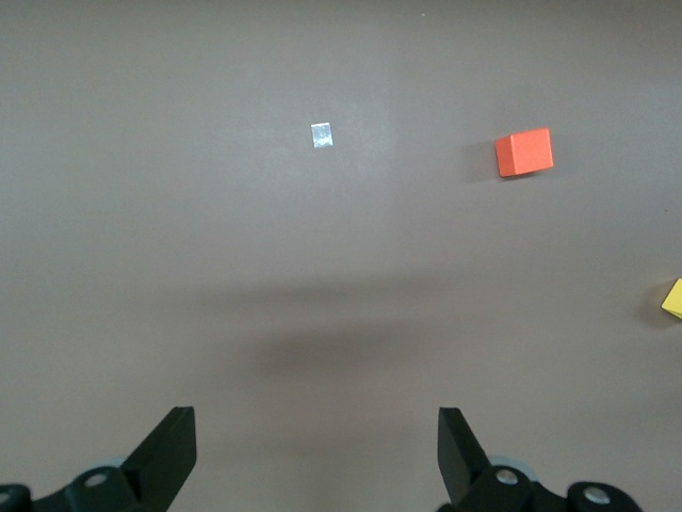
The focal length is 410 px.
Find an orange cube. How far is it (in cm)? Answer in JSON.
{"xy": [524, 152], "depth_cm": 50.5}
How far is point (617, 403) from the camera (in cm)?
60.9
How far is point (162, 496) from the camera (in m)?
0.125
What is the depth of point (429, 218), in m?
0.558
